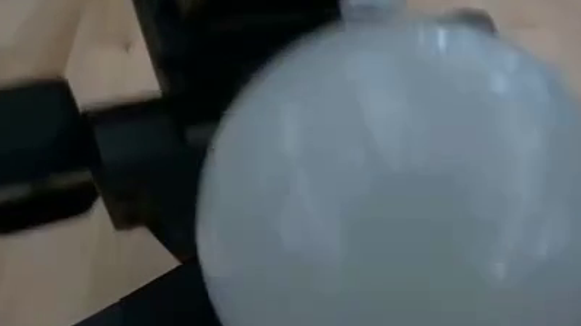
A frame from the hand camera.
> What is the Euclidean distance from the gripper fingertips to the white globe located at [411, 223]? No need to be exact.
Close to 5 centimetres.
